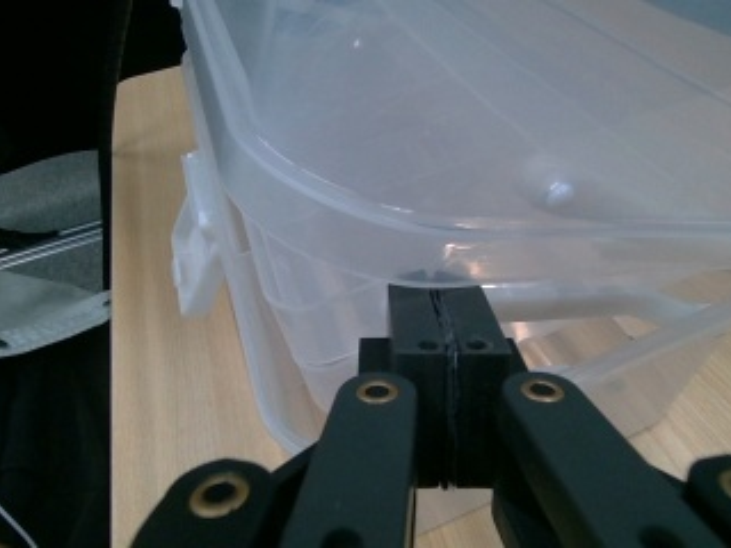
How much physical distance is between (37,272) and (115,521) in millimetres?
1369

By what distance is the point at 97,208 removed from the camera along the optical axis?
154.4 cm

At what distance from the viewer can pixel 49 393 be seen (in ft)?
1.147

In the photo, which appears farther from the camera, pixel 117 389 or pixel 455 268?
pixel 117 389

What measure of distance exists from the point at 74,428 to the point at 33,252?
52.16 inches

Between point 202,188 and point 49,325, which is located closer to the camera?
point 202,188

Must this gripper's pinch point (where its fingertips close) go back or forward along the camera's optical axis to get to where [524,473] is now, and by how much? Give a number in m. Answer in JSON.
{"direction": "back", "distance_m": 0.051}

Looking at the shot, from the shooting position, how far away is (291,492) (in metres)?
0.061

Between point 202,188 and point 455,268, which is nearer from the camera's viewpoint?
point 455,268

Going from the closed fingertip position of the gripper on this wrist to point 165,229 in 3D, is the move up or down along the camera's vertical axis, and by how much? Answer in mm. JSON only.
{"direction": "up", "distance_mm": 40}

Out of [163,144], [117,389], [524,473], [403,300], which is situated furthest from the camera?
[163,144]

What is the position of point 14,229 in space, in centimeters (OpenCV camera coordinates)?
(-104.2, -13.3, 152.2)

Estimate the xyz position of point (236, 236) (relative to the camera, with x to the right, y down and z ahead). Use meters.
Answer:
(-0.056, -0.016, 0.219)

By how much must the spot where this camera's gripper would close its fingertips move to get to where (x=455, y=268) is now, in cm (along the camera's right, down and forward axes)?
(0.6, -0.8, 0.0)

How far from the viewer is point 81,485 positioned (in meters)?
0.318

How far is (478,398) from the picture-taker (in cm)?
7.8

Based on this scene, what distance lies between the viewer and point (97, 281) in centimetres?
130.0

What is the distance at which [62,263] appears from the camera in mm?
1372

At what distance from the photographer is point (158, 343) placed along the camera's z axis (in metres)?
0.301

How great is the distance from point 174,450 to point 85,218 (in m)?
1.491

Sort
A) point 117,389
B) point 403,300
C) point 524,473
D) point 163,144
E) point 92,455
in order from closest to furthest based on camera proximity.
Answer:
1. point 524,473
2. point 403,300
3. point 117,389
4. point 92,455
5. point 163,144

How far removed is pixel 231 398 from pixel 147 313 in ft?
0.302

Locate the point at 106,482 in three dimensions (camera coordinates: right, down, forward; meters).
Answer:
(-0.164, 0.133, 0.321)

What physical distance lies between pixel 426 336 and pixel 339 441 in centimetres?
2.8

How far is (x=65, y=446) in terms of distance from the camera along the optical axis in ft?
1.082

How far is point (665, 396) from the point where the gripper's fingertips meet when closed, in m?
0.165

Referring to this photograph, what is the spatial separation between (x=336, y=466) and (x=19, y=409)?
353 mm
